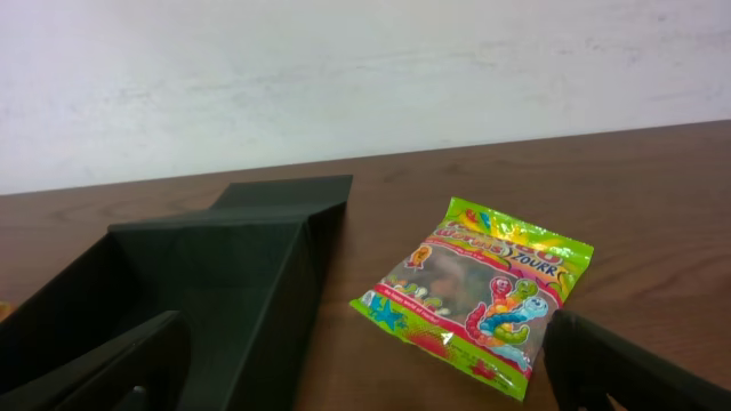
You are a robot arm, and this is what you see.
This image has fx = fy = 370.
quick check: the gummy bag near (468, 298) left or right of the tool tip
right
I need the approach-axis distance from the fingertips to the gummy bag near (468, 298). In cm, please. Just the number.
16.1
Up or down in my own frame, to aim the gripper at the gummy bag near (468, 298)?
down
